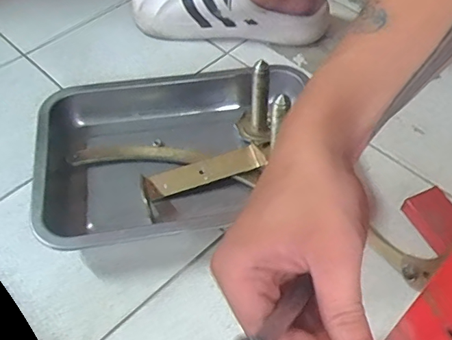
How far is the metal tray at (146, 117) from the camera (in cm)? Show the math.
Opposite edges: (32, 189), (251, 189)
True size ≈ 23.6 cm
Size in pixels = 251 − 32 = 219 px
Focal length ≈ 470 px
Distance = focal length × true size / size in pixels = 470 × 23.6 / 219 = 50.6 cm
